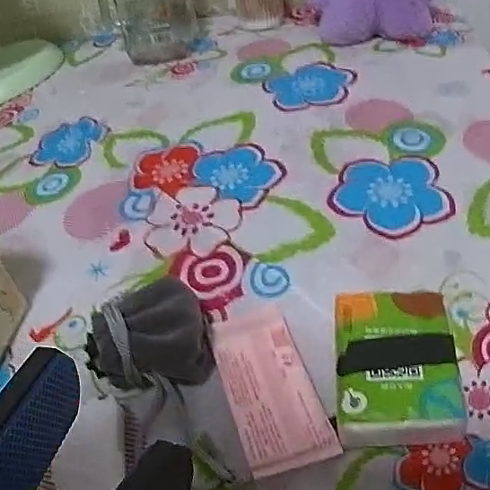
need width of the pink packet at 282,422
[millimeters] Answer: 38
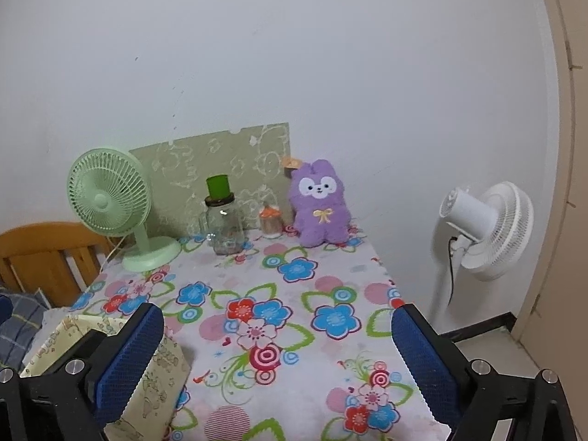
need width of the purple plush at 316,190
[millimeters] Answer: 125
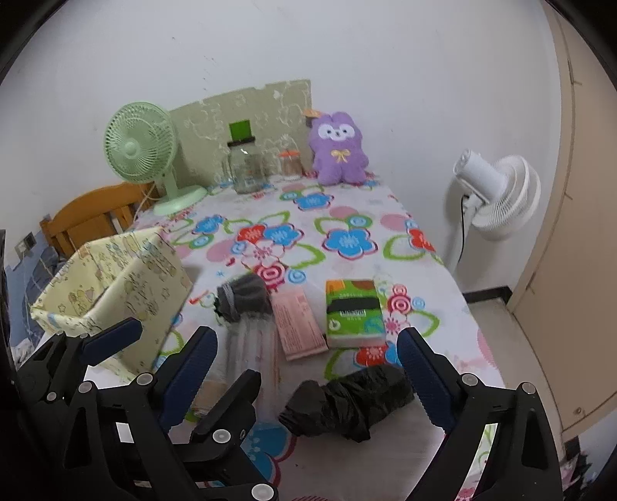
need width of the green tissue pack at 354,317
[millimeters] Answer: 51
